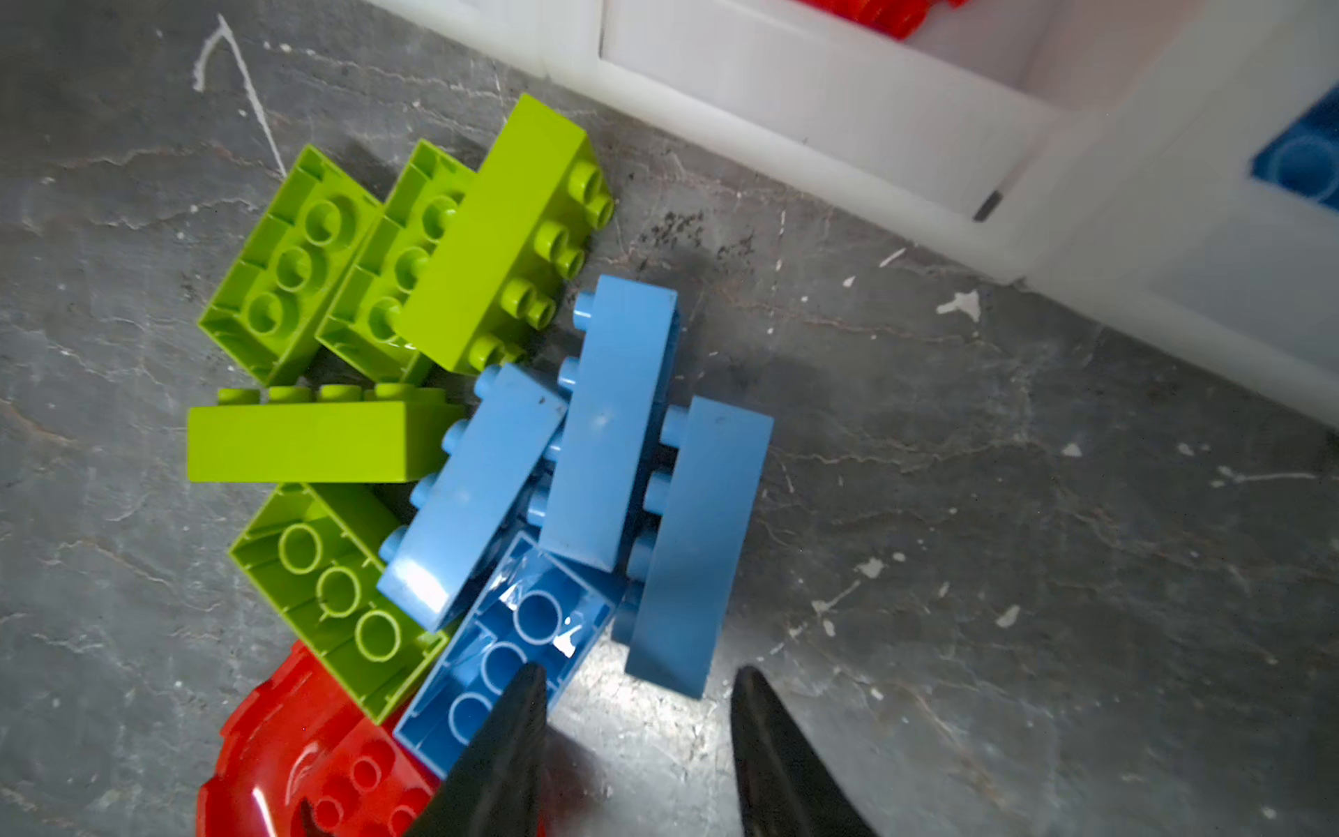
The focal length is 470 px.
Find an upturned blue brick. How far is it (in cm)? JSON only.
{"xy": [498, 639], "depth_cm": 12.7}
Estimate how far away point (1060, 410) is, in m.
0.13
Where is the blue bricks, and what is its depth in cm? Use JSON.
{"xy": [616, 435], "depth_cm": 11.1}
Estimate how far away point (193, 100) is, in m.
0.16
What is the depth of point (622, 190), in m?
0.14
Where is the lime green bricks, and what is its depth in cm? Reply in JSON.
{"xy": [498, 232], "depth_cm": 11.4}
